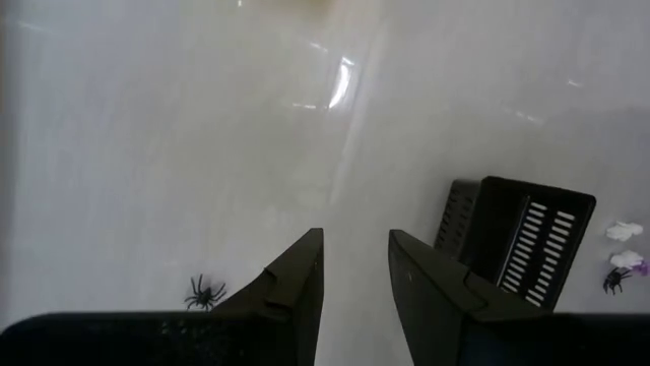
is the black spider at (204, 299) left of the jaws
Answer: yes
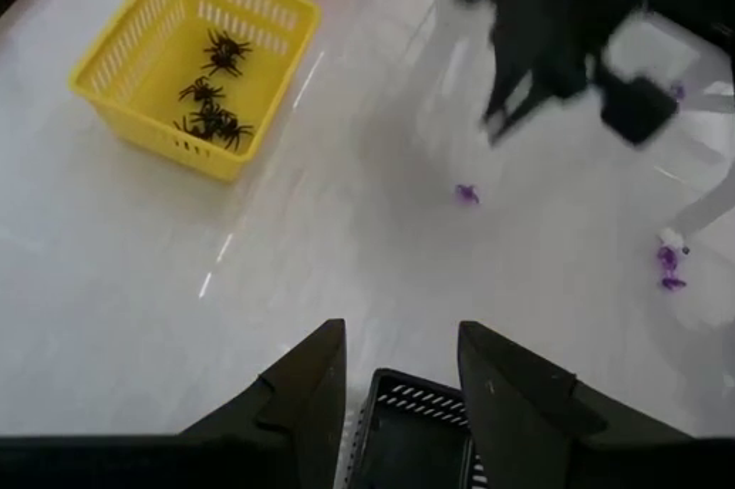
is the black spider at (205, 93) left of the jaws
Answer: yes
